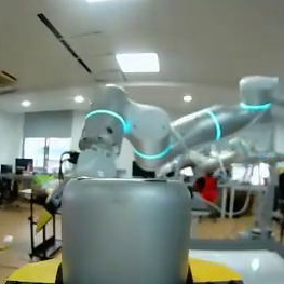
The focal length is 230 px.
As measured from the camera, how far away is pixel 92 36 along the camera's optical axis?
2.635 meters

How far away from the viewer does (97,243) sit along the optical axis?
0.069 m

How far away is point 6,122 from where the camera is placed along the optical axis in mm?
5109

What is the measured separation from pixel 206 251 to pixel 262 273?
0.757ft

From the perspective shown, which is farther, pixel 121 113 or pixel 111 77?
pixel 111 77

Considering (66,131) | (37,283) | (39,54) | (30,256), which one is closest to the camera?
(37,283)

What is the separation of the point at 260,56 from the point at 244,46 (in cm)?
39.1

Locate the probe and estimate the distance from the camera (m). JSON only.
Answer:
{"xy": [123, 231], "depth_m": 0.069}

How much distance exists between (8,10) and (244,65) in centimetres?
324.8

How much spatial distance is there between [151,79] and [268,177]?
8.773 ft

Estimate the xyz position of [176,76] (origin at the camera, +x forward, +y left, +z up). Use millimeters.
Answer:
(3821, -601, 1142)

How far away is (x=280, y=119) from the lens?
458.9 cm

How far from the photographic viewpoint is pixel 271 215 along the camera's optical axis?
1986 mm

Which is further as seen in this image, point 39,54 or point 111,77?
point 111,77

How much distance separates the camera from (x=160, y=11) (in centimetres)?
215.6

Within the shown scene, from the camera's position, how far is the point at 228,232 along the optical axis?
3229 millimetres

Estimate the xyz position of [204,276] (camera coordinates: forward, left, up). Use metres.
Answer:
(0.079, -0.027, -0.054)

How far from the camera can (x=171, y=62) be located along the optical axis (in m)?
3.334
